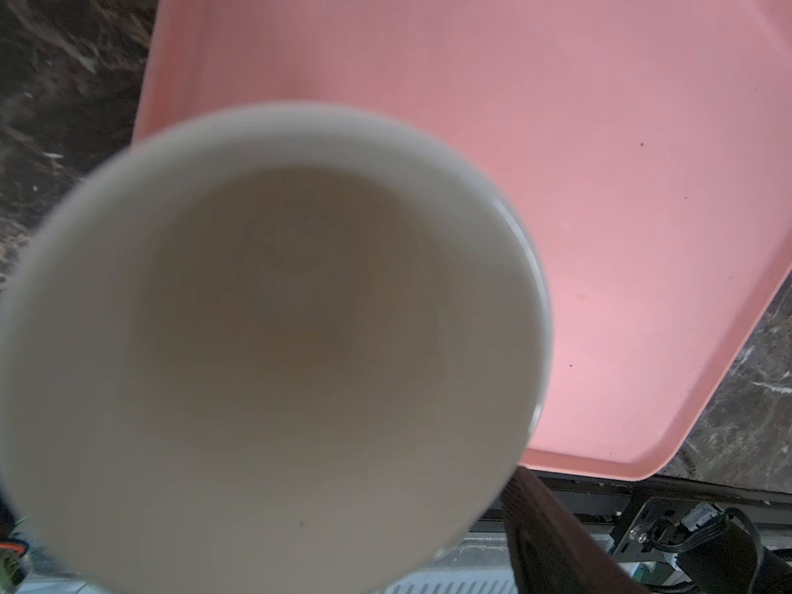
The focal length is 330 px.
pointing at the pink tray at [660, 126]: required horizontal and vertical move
15.1 centimeters to the right, then 8.4 centimeters up
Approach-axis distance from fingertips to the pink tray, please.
13.3 centimeters
